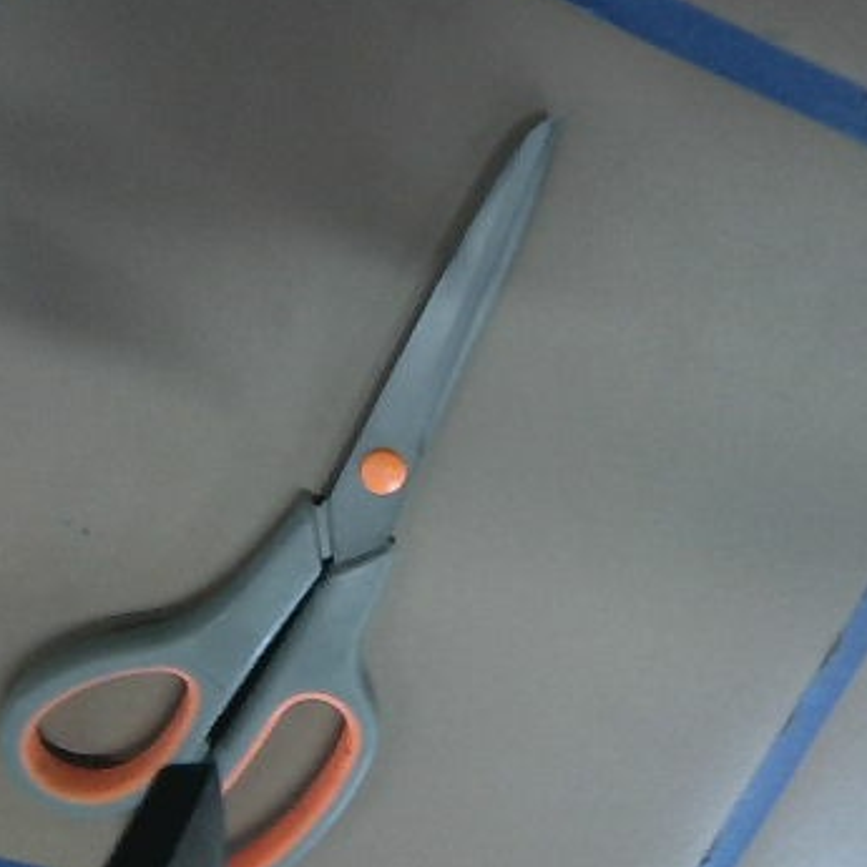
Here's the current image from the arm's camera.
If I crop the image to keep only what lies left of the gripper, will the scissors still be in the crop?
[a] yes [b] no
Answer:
[a]
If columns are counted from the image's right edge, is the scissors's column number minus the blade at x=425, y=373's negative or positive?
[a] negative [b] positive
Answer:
[b]
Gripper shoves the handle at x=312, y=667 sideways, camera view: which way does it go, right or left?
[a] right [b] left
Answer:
[b]
